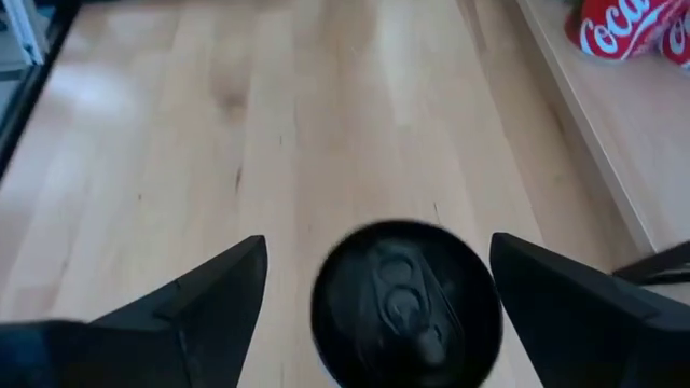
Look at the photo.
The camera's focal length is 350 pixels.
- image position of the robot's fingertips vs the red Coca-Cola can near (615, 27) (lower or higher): Lower
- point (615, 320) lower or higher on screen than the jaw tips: Lower
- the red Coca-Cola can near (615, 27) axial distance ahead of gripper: 18.6 centimetres
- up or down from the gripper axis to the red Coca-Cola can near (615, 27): Up
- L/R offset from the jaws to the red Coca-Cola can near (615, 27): Right by 18.8 centimetres
